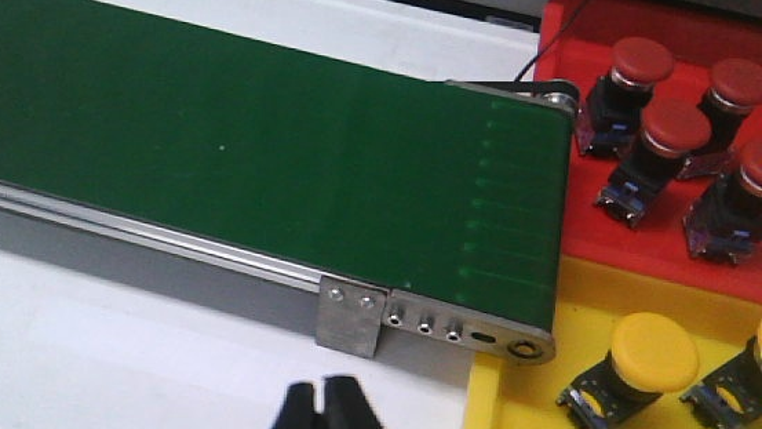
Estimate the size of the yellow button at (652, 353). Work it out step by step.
True size ≈ 3.6 cm
Opposite edges: (612, 353), (696, 353)
Size in pixels = 696 - 612 = 84 px
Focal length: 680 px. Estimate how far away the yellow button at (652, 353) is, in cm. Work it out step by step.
Distance = focal length × true size / size in pixels = 680 × 3.6 / 84 = 29.1 cm
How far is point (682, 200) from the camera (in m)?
0.450
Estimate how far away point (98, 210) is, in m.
0.340
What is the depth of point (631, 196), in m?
0.417
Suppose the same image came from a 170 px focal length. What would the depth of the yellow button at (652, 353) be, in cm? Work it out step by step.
Distance = focal length × true size / size in pixels = 170 × 3.6 / 84 = 7.3 cm
